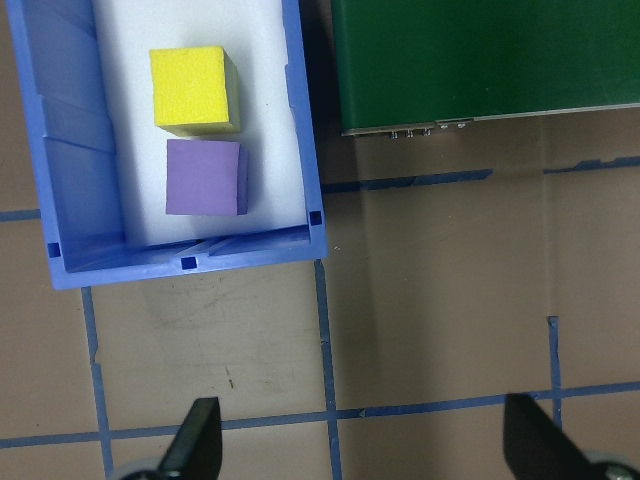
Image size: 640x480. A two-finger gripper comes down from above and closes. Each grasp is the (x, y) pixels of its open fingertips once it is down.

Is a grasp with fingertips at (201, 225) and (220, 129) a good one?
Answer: No

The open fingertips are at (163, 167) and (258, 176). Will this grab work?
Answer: Yes

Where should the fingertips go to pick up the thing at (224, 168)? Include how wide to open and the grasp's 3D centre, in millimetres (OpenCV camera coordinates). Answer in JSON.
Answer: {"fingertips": [[160, 183], [259, 180]], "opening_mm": 86, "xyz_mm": [-99, -51, 402]}

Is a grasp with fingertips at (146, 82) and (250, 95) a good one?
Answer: Yes

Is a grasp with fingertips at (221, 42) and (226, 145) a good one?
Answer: Yes

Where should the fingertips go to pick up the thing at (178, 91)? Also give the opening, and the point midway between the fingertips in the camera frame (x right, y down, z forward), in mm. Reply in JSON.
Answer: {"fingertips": [[151, 98], [247, 92]], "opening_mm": 81, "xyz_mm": [-106, -124, 394]}

